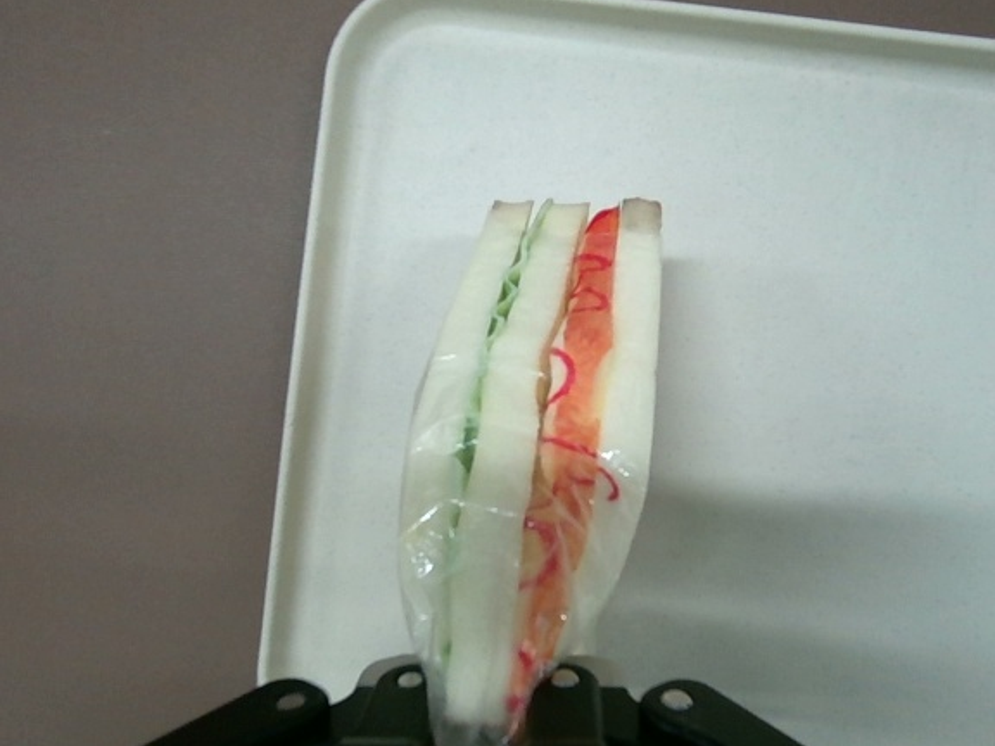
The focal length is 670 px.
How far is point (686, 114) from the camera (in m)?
0.218
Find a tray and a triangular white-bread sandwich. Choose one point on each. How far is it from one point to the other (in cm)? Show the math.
Tray: pixel (869, 555), depth ≈ 22.4 cm
Triangular white-bread sandwich: pixel (531, 429), depth ≈ 15.3 cm
Gap across the image ≈ 11.9 cm
Depth gap = 22.4 - 15.3 = 7.1 cm
Distance = sqrt(gap across the image^2 + depth gap^2) = sqrt(11.9^2 + 7.1^2) = 13.9 cm
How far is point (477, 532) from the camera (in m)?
0.139
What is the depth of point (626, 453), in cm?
15.2
